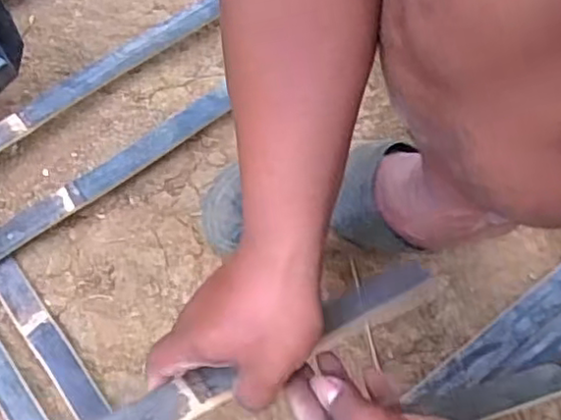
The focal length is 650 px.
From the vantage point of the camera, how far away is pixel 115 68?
62.4 centimetres

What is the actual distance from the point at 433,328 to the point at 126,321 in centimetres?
27.3

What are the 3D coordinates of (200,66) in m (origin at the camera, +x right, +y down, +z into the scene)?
(-0.083, -0.151, 0.671)

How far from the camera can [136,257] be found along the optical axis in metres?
0.61

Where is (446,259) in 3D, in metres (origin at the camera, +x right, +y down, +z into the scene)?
(0.146, 0.041, 0.659)

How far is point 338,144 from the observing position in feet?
1.19

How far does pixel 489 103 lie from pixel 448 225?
0.29 meters

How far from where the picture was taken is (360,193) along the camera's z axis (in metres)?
0.59

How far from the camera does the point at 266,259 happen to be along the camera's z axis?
1.250 ft

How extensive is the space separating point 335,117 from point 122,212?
323 millimetres

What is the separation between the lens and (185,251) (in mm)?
619

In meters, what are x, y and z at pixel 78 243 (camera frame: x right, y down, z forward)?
(-0.190, 0.033, 0.598)

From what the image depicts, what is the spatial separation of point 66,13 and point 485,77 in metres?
0.54

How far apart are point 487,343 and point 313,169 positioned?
1.015ft

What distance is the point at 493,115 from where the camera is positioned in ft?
0.96

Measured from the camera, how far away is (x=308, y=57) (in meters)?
0.34

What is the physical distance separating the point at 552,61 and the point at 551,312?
0.42 meters

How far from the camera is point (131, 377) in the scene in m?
0.58
